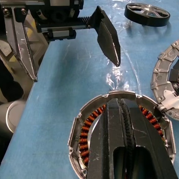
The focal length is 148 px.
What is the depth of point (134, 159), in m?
0.060
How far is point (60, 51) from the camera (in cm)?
27.0
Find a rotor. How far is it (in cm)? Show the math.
Pixel: (147, 14)
Opposite edges: (125, 10), (169, 19)
Size in pixels = √((169 − 125)² + (19 − 10)²) = 45 px
True size ≈ 7.8 cm
Distance from the camera = focal length × true size ÷ size in pixels = 148 × 7.8 ÷ 45 = 25.7 cm
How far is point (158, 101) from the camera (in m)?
0.141
